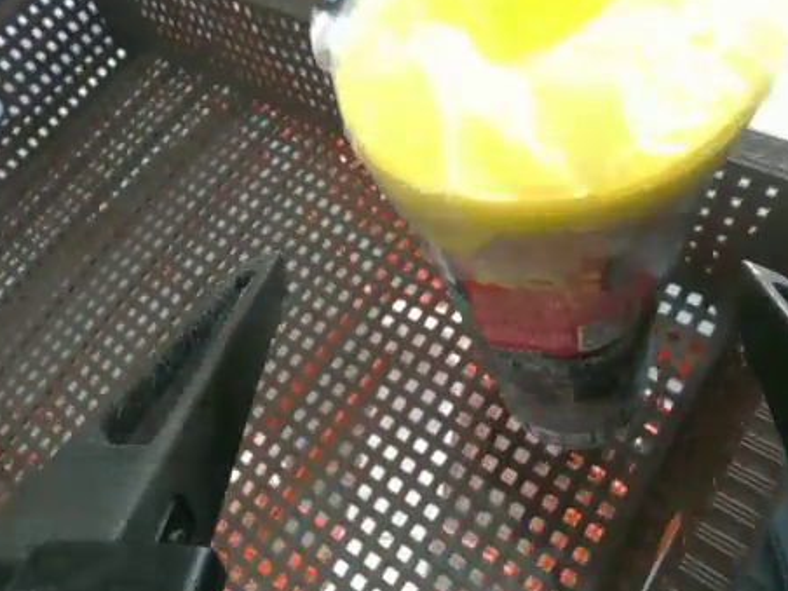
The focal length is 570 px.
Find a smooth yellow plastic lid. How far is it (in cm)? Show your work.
Location: (541, 101)
Edge pixels: (342, 110), (754, 110)
Apparent size = 754 − 342 = 412 px
True size ≈ 5.7 cm
Depth = focal length × true size ÷ apparent size = 570 × 5.7 ÷ 412 = 7.9 cm
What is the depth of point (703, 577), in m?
0.157
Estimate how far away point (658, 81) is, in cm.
7.5
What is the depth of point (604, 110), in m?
0.074
